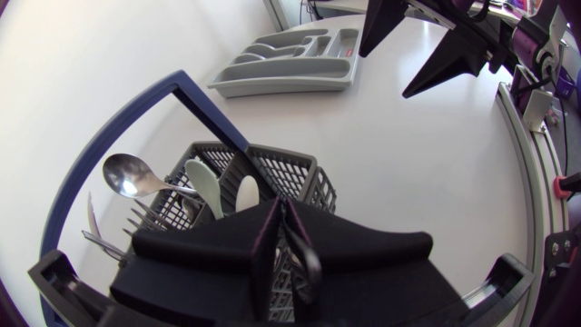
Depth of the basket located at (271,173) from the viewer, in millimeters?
It's about 189 millimeters away.
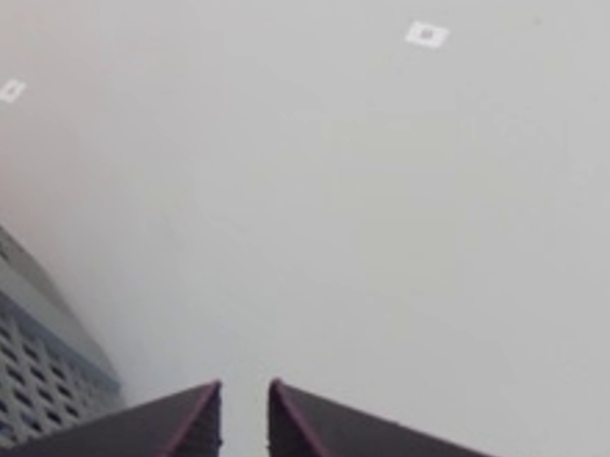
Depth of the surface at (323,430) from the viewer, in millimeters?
It's about 72 millimeters away.
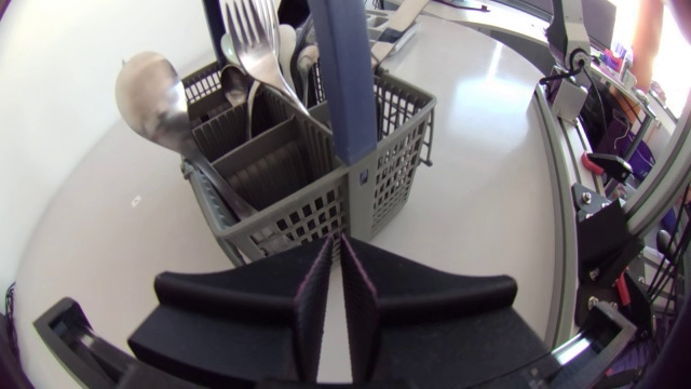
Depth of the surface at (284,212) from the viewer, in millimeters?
It's about 121 millimeters away.
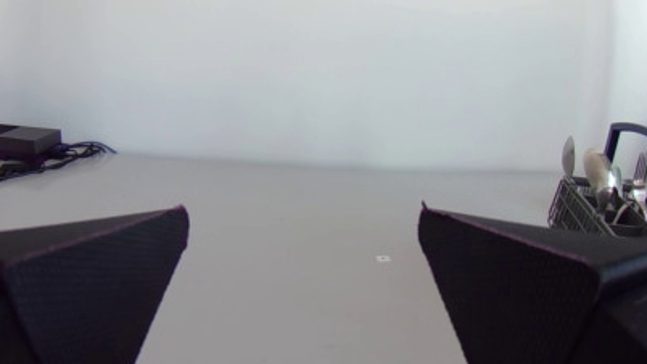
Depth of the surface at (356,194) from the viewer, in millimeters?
It's about 689 millimeters away.
